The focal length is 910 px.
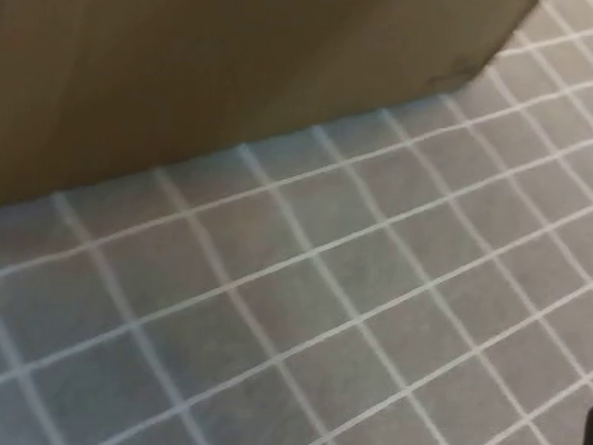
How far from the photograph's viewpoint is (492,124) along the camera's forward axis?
1.765 ft

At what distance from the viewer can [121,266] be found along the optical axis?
38.4 centimetres

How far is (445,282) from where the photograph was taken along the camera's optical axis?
1.473ft

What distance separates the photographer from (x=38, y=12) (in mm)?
292

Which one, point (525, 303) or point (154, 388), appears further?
point (525, 303)

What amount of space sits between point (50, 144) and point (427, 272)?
191mm

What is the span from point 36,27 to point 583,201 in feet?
1.117

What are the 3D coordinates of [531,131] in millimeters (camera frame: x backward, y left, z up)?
(-548, -140, 54)

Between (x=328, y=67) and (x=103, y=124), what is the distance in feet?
0.369

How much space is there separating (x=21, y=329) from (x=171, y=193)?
9.8cm

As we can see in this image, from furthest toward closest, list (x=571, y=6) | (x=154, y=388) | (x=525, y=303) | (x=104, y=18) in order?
(x=571, y=6)
(x=525, y=303)
(x=154, y=388)
(x=104, y=18)

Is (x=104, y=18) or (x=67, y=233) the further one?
(x=67, y=233)

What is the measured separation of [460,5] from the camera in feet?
1.471

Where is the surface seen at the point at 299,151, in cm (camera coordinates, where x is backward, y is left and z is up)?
(-46.4, -0.2, 3.6)

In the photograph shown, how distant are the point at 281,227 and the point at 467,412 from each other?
121 mm

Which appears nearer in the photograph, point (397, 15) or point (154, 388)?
point (154, 388)

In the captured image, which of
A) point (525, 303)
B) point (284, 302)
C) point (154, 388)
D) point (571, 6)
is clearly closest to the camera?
point (154, 388)

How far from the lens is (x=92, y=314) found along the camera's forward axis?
0.365 m

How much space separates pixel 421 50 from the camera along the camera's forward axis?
0.467 metres

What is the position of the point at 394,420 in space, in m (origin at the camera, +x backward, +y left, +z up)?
(-0.389, -0.042, -0.085)

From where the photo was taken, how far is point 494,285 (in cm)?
46.0

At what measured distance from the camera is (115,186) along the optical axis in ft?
1.334

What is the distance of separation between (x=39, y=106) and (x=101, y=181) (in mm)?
75
